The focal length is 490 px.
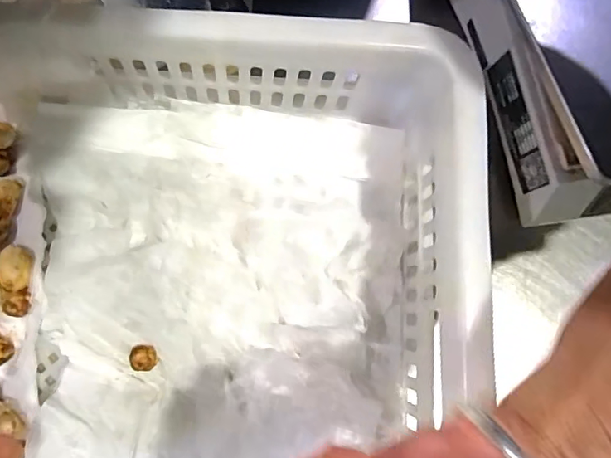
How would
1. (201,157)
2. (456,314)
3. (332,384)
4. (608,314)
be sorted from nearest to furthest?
(608,314)
(456,314)
(332,384)
(201,157)

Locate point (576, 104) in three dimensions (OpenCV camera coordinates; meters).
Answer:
(0.152, -0.072, 0.306)

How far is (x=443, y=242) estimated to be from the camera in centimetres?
29.5

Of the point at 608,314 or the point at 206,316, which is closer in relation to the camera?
the point at 608,314

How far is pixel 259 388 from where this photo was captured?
31.2 cm

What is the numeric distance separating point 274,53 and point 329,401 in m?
0.222

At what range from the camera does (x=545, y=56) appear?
0.313 meters

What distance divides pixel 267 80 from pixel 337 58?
0.052 m

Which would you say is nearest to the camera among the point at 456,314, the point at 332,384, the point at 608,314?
the point at 608,314

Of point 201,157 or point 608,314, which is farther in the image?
point 201,157

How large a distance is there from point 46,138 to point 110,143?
44 millimetres

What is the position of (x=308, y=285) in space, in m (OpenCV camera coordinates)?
(0.000, 0.038, 0.338)

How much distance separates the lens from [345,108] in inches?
14.55

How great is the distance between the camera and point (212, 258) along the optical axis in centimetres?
33.9

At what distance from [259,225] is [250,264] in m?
0.029

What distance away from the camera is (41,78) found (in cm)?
28.1

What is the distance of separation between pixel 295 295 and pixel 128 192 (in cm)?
13.8

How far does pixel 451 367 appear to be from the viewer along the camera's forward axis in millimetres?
280

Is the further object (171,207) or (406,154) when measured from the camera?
(406,154)

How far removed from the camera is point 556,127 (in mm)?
317

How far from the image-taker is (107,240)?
324 mm

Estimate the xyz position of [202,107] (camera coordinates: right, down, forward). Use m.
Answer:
(-0.079, -0.092, 0.358)

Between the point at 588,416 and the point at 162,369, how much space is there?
0.762 ft
